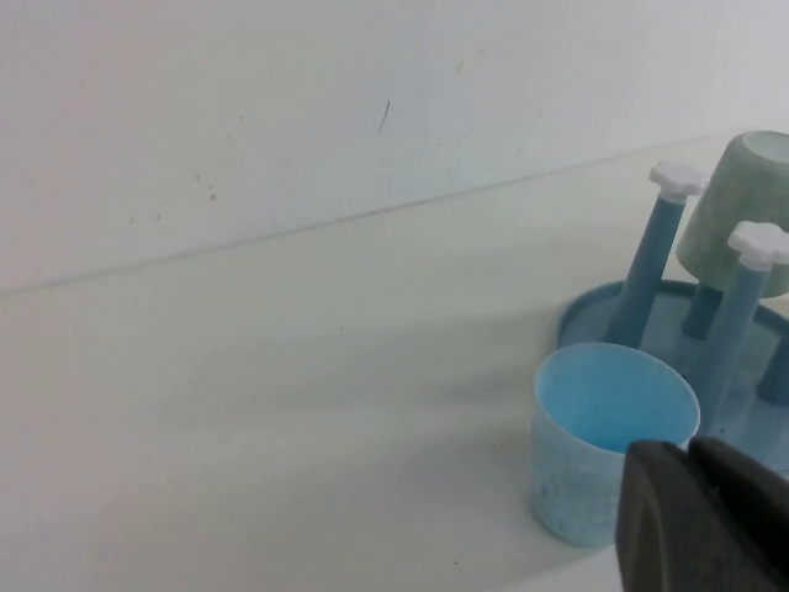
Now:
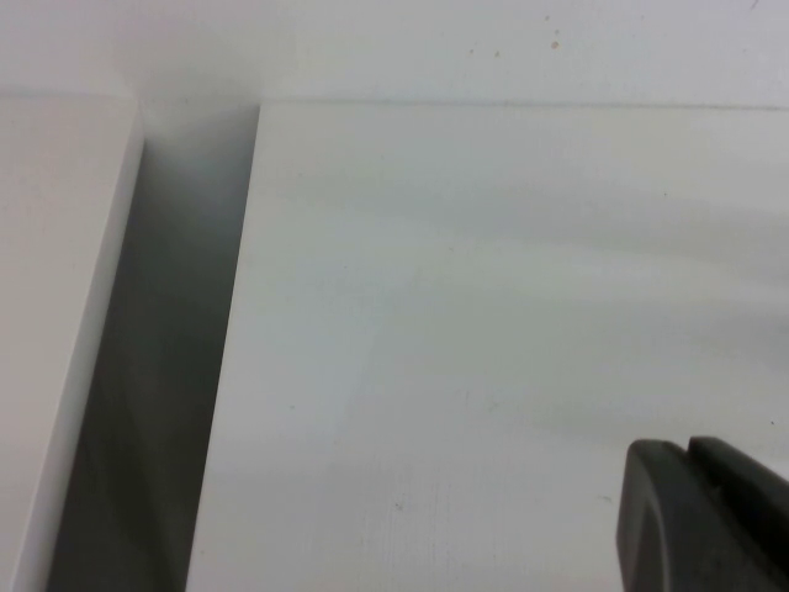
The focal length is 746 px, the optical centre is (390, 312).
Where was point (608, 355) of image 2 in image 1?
[290, 525]
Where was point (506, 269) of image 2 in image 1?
[183, 460]
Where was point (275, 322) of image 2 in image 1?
out of view
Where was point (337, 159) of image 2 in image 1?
out of view
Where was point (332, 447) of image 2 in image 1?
out of view
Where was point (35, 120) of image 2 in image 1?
out of view
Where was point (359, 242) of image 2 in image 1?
[27, 478]
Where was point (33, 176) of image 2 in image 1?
out of view
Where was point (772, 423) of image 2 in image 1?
[434, 542]
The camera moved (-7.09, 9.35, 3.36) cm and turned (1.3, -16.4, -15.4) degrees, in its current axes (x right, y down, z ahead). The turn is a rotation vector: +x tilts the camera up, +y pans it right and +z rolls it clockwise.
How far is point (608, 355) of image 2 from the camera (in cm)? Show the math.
Match in image 1: (290, 525)
Lens distortion: small
Corrected for the turn = (290, 525) rotated by (-1.3, 16.4, 15.4) degrees = (447, 536)
Shift in y = 536 - 355 = 181 px
Pixels from centre = 536 - 312 = 224 px
Depth = (focal length * move down - pixels from centre * move ahead) / shift = (746 * 9.35 - 224 * 3.36) / 181 = (6975.1 - 752.64) / 181 = 6222.46 / 181 = 34.4 cm
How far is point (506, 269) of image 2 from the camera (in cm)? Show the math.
Match in image 1: (183, 460)
Lens distortion: small
Corrected for the turn = (183, 460) rotated by (-1.3, 16.4, 15.4) degrees = (366, 441)
Shift in y = 441 - 269 = 172 px
Pixels from centre = 441 - 312 = 129 px
Depth = (focal length * move down - pixels from centre * move ahead) / shift = (746 * 9.35 - 129 * 3.36) / 172 = (6975.1 - 433.44) / 172 = 6541.66 / 172 = 38.0 cm
